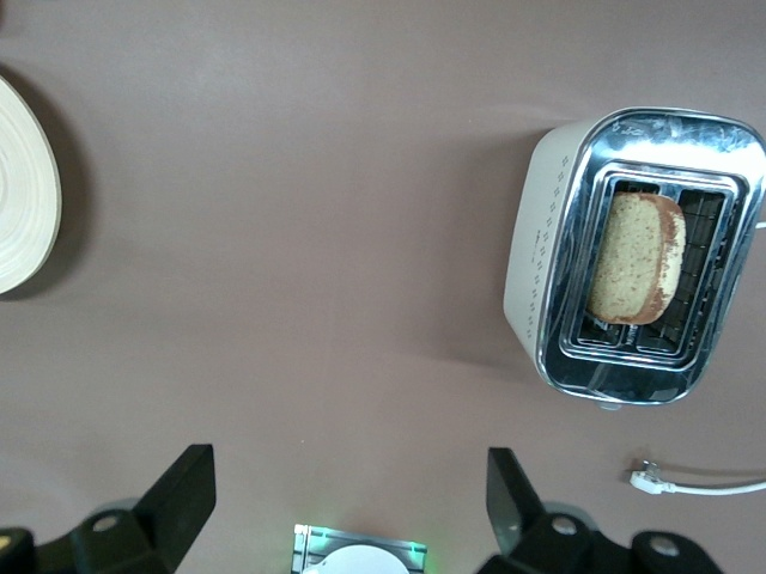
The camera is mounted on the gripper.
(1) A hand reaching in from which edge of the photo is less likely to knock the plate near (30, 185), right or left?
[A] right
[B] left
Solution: A
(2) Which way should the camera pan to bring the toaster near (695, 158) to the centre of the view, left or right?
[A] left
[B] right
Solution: B
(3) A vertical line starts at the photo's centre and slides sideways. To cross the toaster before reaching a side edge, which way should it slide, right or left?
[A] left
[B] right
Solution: B
